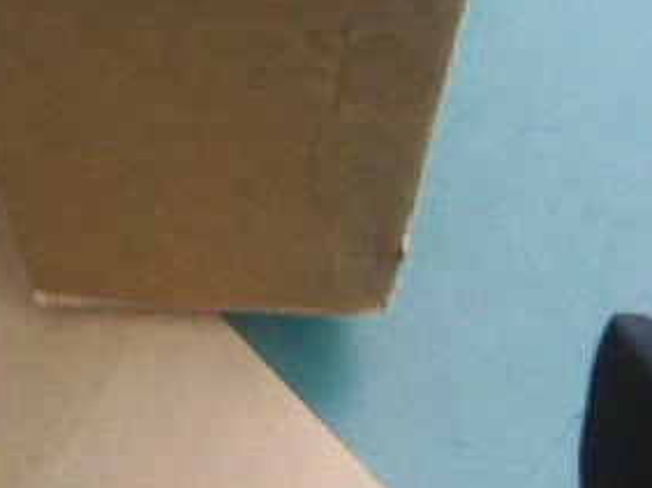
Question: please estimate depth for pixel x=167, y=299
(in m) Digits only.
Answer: 0.337

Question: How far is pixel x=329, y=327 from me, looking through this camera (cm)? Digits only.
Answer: 35.8

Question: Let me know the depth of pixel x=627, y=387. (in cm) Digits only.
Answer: 11.3

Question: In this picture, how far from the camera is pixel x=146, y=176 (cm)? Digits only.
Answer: 27.9

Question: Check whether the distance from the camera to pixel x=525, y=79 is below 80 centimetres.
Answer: Yes.

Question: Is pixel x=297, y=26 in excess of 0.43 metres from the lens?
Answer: No.

